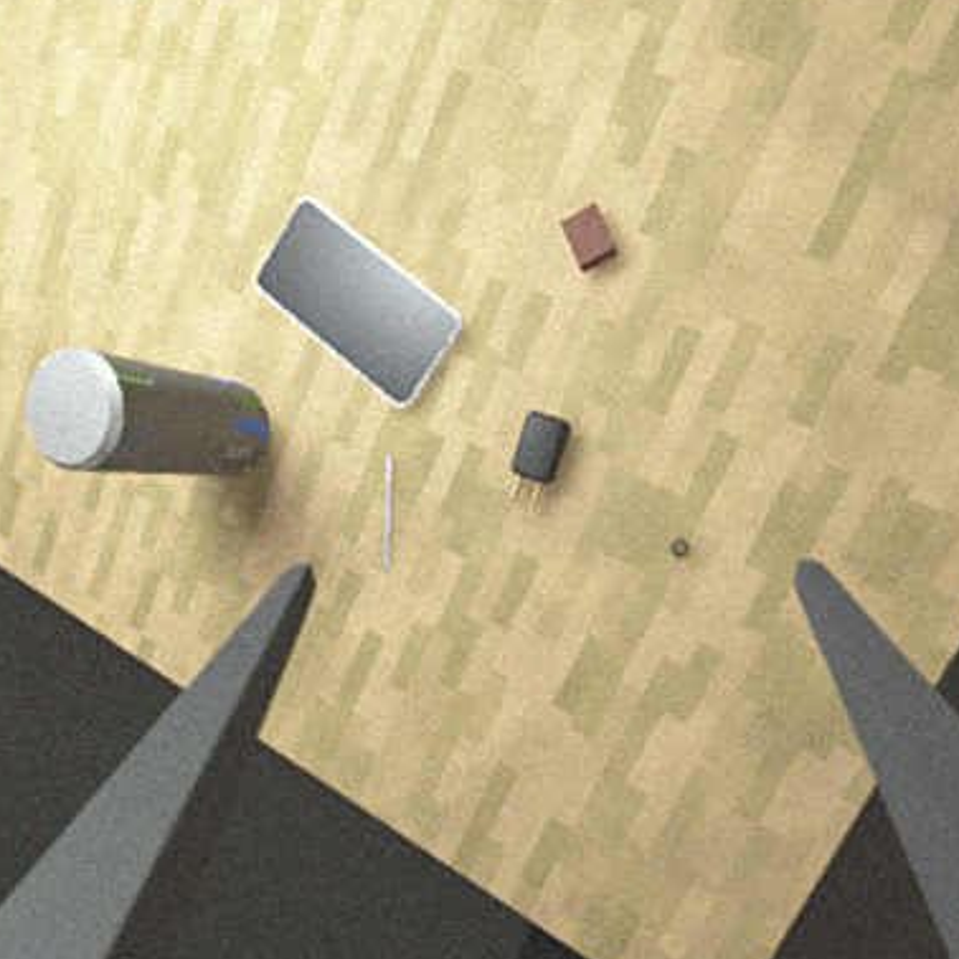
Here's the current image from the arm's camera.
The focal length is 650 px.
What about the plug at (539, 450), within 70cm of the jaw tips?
yes
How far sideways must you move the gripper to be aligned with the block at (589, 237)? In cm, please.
2.3cm to the right
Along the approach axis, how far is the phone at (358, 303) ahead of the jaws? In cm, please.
around 34.8cm
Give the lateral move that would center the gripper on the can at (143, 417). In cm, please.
21.9cm to the left
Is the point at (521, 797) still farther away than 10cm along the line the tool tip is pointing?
yes
